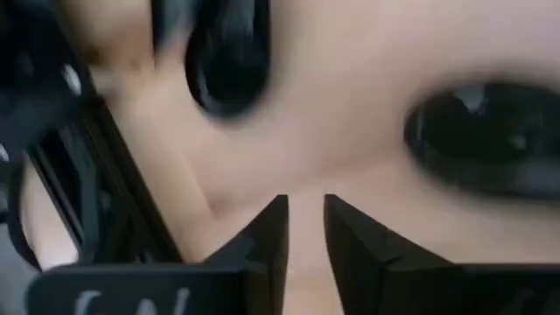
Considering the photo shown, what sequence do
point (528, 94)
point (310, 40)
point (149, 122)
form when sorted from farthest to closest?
point (149, 122), point (310, 40), point (528, 94)

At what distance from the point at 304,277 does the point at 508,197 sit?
10.5 centimetres

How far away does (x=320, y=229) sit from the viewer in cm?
14.9

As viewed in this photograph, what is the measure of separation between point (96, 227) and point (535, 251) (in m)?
0.22

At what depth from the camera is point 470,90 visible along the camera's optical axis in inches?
4.30

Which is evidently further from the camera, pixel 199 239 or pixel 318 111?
pixel 199 239

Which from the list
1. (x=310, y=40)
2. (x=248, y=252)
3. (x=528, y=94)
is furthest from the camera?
(x=310, y=40)

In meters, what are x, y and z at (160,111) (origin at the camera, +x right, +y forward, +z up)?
(-0.074, 0.172, 0.030)

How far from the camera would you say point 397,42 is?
115mm

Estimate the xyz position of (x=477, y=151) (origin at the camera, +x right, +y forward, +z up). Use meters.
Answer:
(0.077, 0.111, 0.003)

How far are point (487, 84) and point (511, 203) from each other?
0.05 metres

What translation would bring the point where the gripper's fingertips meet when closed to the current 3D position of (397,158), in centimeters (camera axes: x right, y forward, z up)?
(4.1, 1.6, 2.0)

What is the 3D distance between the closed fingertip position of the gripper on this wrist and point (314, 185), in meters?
0.04

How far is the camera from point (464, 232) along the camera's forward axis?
0.400 ft

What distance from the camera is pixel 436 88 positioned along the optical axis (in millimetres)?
114

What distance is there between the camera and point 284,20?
5.16 inches

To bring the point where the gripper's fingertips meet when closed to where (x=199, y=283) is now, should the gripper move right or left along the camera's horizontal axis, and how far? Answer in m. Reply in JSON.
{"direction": "left", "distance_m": 0.020}

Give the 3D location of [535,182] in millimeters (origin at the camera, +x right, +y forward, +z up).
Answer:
(94, 104, -8)

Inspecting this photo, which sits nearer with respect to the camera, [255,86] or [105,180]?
[255,86]

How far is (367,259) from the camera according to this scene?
6.4cm

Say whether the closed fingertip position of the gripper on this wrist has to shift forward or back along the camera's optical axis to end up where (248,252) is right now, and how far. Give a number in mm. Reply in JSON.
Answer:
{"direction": "back", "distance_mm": 46}

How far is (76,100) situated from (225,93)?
93 millimetres

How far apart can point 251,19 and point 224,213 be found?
0.352ft

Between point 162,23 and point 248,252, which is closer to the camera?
point 248,252

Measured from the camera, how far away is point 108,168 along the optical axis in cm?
18.1

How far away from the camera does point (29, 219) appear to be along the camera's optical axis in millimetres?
238

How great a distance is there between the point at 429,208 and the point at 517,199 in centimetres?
3.2
